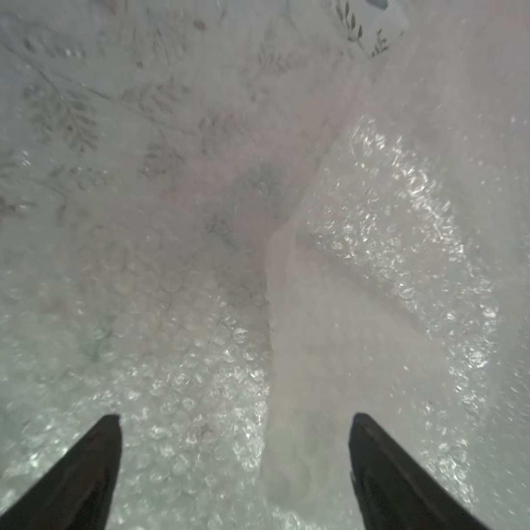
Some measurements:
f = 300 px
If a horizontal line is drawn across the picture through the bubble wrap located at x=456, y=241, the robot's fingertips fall below it.
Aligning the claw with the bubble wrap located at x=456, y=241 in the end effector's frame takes 149mm to the right and 6mm up.
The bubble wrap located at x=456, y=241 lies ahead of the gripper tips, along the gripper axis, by 131mm.
